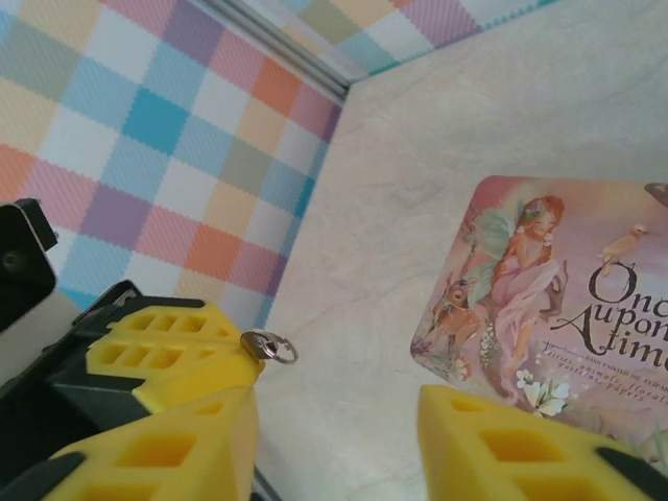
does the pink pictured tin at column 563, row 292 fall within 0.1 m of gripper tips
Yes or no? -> No.
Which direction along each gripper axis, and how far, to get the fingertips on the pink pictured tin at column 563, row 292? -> Right by 0.159 m, down by 0.077 m, forward by 0.173 m.
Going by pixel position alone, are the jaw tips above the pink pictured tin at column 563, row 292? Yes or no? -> No.
